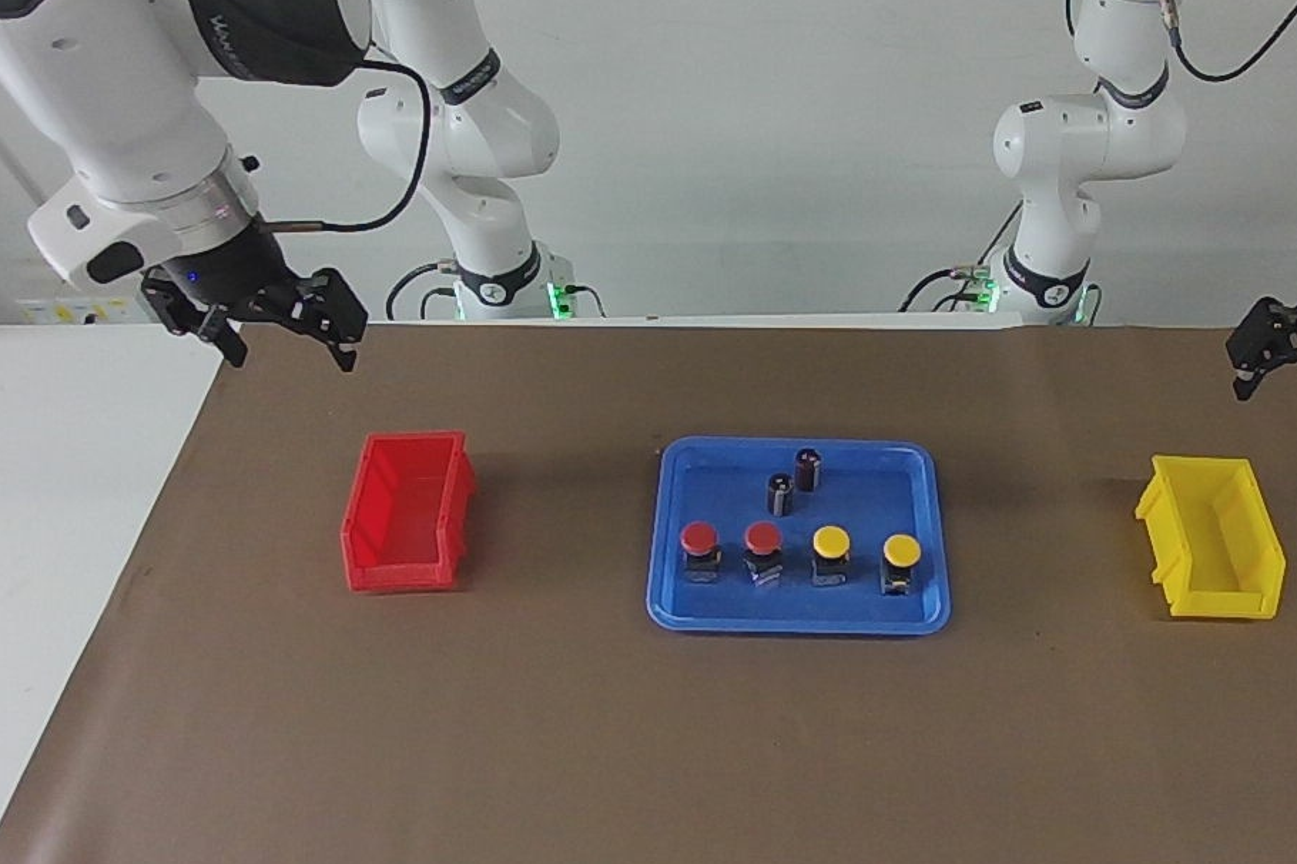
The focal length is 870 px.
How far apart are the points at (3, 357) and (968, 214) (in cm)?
165.3
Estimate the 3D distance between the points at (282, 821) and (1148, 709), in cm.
87.4
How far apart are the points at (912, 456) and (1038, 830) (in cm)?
45.4
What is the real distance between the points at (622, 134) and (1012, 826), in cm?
140.8
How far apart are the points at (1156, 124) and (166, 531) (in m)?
1.298
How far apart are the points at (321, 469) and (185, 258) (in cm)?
53.5
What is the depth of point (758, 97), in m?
1.622
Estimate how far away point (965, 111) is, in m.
1.661
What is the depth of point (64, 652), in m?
0.936
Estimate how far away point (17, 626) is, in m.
0.950
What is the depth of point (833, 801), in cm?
86.3
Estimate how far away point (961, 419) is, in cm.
115.2
